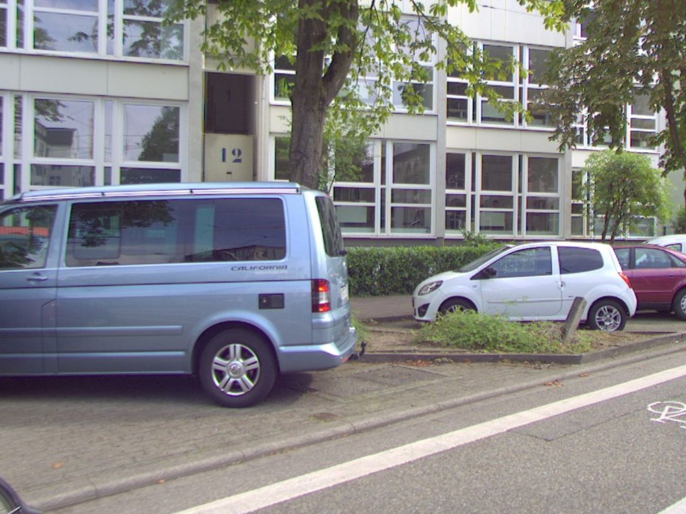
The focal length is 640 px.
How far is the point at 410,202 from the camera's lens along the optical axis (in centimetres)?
1972

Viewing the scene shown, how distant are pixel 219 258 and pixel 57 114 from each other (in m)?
12.3

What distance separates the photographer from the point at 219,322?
601cm

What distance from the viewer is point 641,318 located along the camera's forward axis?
11850mm

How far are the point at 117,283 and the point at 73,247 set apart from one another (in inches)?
25.4

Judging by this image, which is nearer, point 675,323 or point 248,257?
point 248,257

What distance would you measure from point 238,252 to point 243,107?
21.0m

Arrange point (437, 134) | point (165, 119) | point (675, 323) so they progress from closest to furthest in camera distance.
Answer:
point (675, 323) → point (165, 119) → point (437, 134)

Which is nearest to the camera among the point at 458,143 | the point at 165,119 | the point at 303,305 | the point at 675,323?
the point at 303,305

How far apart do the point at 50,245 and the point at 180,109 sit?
899 cm

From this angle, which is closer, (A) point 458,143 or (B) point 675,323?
(B) point 675,323

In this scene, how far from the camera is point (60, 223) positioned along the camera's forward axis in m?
6.01

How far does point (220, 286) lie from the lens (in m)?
5.75

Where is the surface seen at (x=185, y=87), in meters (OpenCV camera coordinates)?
(-3.50, -3.65, 14.30)

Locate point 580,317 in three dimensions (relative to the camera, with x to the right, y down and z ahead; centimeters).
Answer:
(377, 92, 1018)

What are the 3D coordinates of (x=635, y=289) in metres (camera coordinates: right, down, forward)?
(4.59, 0.49, 10.06)

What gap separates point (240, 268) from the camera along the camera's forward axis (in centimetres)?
575

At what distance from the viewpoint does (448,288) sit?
34.0 ft

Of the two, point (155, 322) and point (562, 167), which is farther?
point (562, 167)

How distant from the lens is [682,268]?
11.9 meters

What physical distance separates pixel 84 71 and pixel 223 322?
10.00m

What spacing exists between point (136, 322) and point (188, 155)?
9.17m

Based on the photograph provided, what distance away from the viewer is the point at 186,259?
5762 millimetres
